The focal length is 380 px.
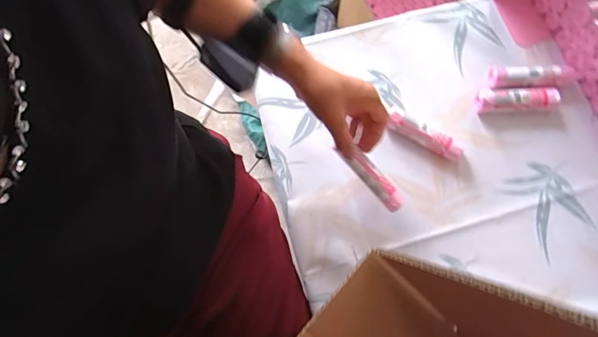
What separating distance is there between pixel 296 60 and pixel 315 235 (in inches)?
9.72

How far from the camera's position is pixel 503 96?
22.32 inches

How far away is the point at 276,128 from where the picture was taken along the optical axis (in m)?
0.572

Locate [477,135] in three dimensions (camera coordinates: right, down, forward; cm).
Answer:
(27.3, -5.0, 57.8)

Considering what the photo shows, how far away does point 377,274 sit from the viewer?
387mm

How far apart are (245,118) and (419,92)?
607 mm

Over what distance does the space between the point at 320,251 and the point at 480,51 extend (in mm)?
411

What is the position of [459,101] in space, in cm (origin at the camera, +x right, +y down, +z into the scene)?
(25.1, -10.5, 59.1)

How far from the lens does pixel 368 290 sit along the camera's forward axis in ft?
1.265

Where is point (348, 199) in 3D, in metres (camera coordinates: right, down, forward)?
(0.072, 0.044, 0.547)

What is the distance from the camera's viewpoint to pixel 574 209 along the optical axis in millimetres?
541

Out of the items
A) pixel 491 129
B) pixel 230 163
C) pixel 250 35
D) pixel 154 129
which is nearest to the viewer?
pixel 154 129

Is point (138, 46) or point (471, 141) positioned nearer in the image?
point (138, 46)

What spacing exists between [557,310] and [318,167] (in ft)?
1.254

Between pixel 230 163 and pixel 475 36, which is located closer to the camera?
pixel 230 163

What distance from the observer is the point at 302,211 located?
0.544 meters

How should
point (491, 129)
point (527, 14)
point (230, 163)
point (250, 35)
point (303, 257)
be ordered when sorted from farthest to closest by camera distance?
point (527, 14) → point (491, 129) → point (303, 257) → point (230, 163) → point (250, 35)

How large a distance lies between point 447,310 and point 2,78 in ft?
1.381

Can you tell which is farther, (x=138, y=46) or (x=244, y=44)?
(x=244, y=44)

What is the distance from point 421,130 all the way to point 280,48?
0.829ft

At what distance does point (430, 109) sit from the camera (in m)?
0.588

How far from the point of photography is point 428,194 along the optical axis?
1.801ft

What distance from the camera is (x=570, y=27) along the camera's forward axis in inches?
22.97
